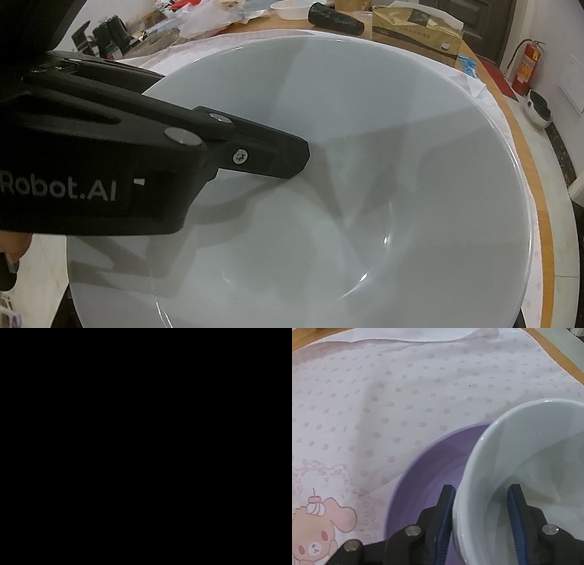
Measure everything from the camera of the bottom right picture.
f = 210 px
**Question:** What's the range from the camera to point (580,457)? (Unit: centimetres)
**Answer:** 12.7 centimetres

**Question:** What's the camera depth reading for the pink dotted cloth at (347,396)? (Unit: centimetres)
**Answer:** 24.0 centimetres

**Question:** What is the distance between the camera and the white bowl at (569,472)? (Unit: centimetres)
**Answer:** 13.5 centimetres

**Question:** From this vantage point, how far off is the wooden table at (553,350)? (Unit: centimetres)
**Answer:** 29.5 centimetres

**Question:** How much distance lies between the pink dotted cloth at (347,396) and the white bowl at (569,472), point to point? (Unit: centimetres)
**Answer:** 25.1 centimetres

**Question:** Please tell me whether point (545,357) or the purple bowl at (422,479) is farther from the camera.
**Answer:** point (545,357)

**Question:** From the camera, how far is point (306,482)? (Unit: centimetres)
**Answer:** 19.1 centimetres

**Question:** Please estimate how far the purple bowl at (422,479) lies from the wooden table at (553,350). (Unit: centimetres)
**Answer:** 30.9 centimetres

